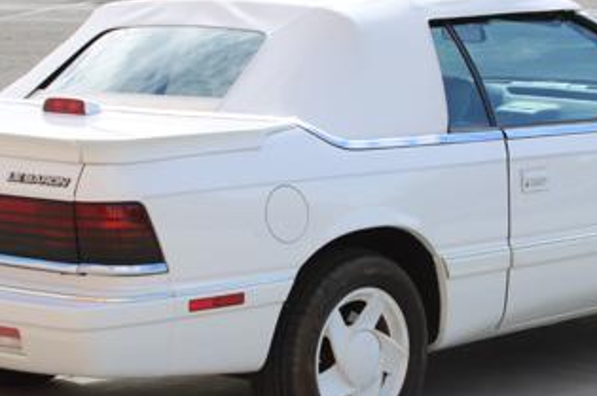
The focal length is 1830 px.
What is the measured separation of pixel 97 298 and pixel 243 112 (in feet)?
3.30

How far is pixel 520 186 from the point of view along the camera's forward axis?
655 centimetres

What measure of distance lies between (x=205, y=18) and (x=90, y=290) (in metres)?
1.56

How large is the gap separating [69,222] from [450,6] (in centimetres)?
186

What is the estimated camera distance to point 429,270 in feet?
20.9

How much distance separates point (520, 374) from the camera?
7312 mm

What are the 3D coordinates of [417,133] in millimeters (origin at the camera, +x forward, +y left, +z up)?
(6303, -412, 222)

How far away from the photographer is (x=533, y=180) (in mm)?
6594

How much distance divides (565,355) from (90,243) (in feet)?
9.15

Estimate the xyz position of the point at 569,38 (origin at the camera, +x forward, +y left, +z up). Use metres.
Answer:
(7.06, -1.05, 0.62)

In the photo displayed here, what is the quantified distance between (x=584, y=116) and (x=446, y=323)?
1.11 m

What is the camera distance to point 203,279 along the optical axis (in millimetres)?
5579

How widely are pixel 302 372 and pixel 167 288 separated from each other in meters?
0.59

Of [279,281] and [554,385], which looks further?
[554,385]

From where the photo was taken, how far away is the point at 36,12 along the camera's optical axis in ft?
94.9

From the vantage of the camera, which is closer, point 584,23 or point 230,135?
point 230,135

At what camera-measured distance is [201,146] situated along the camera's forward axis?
18.4 ft

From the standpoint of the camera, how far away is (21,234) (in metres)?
5.63

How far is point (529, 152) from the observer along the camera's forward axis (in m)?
6.59

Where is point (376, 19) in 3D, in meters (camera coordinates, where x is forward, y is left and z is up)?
(6.42, -0.27, 0.62)

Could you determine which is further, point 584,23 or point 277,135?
point 584,23
